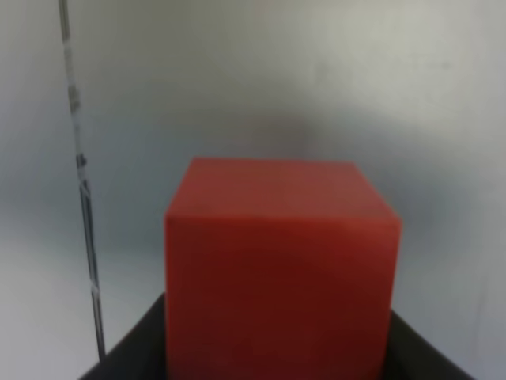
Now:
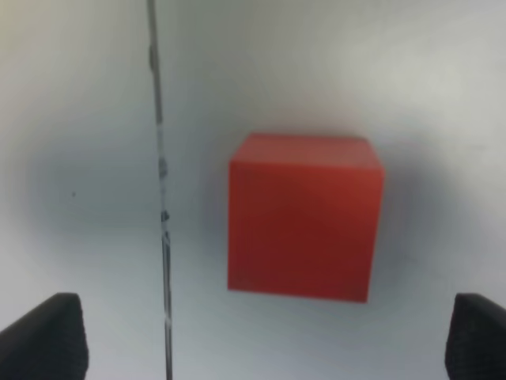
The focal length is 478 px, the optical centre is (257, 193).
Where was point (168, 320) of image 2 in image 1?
[95, 289]
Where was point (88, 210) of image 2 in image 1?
out of view
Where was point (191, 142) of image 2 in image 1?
[109, 65]
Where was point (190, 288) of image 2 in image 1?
[119, 249]
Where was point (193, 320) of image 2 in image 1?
[125, 286]
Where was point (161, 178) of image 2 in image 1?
[73, 112]
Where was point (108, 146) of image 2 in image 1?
[1, 71]
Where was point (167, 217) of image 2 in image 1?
[84, 162]
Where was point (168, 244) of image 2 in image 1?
[88, 196]
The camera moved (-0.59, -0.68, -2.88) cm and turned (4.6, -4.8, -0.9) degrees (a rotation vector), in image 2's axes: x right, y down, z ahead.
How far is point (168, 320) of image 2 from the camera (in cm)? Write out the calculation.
Same point in image 1: (95, 289)
Lens distortion: small
With the camera's turn undone = (95, 289) rotated by (-4.6, 4.8, 0.9) degrees = (134, 325)
Shift in x = 134 - 168 = -34 px
Pixels from centre = 134 - 257 = -123 px
Depth = (focal length × move right - pixels from centre × move ahead) / shift = (478 × (-0.59) - (-123) × (-2.88)) / (-34) = (-282.02 - 354.24) / (-34) = -636.26 / (-34) = 18.7 cm
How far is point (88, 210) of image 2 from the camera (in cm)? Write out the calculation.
Same point in image 1: out of view, so can't triangulate
Depth by eye ≈ 17.7 cm
